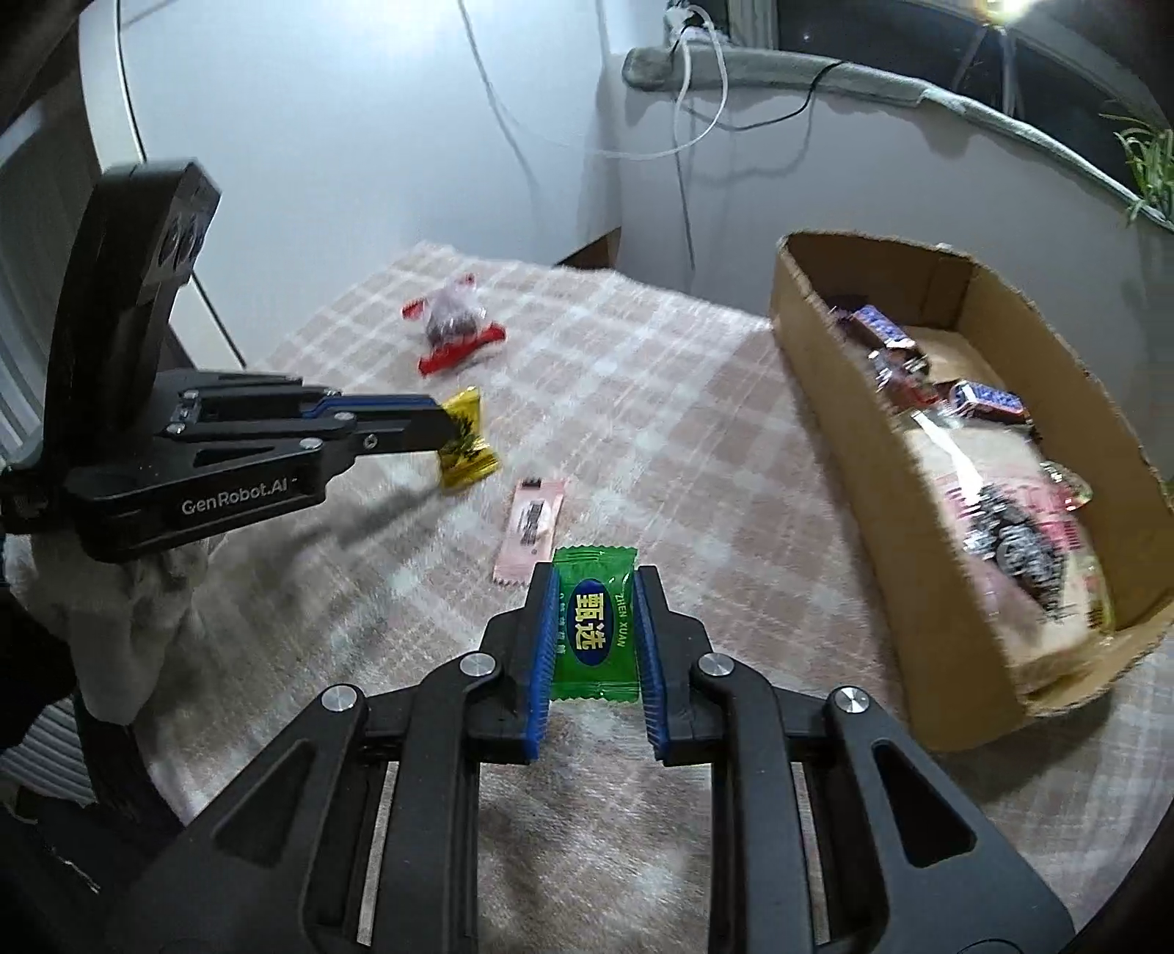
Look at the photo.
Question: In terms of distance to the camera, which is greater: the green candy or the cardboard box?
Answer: The cardboard box.

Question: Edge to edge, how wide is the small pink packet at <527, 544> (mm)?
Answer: About 20 mm.

